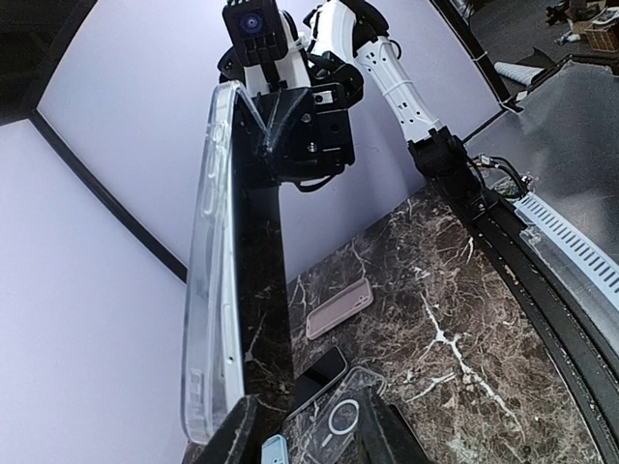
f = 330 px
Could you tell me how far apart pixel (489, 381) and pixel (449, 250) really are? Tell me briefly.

Around 0.256 metres.

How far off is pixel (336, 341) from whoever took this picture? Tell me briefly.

0.562 metres from the camera.

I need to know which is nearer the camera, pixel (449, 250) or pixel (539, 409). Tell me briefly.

Closer: pixel (539, 409)

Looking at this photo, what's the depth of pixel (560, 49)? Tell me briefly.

Maybe 2.095 metres.

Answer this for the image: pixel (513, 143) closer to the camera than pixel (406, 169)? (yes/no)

Yes

